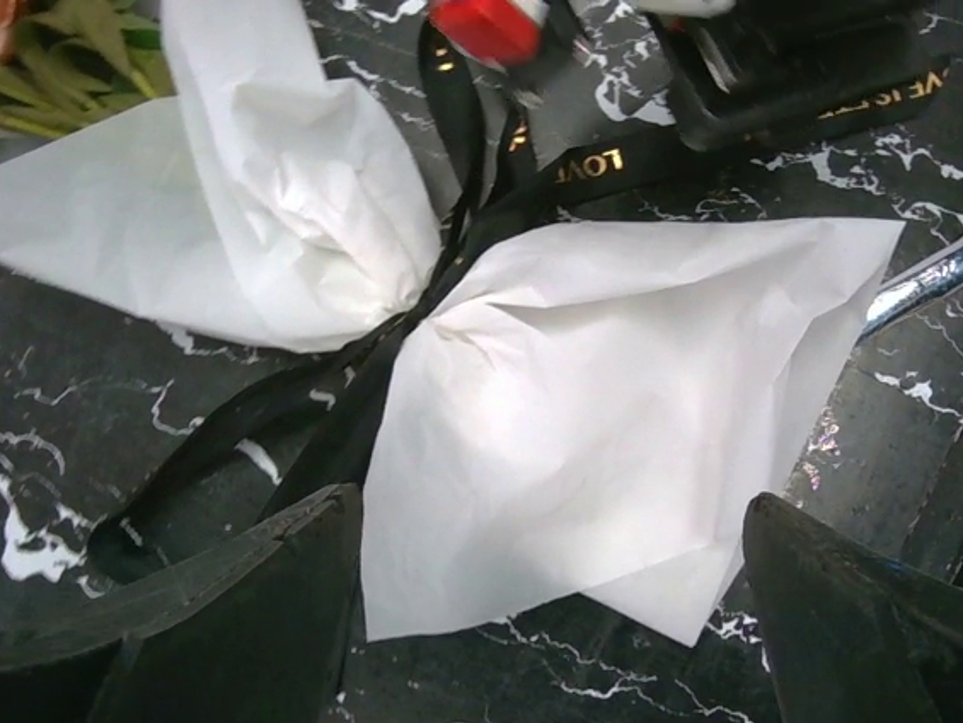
<question>Width across the white paper seen at column 619, row 365, please.</question>
<answer>About 16.8 cm, judging by the image.</answer>
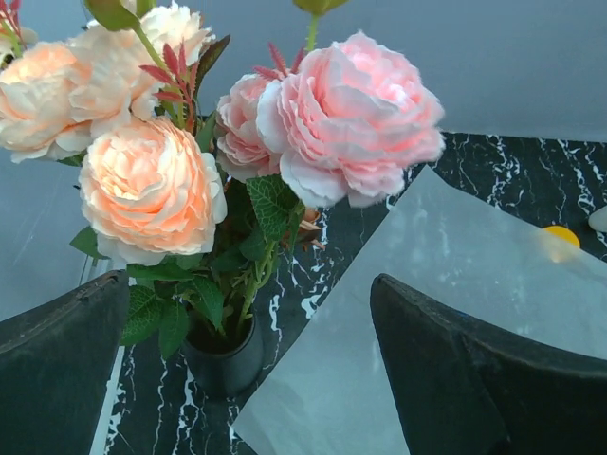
<question>Width across the peach rose seen at column 151, row 189, please.</question>
<answer>About 6.4 cm, judging by the image.</answer>
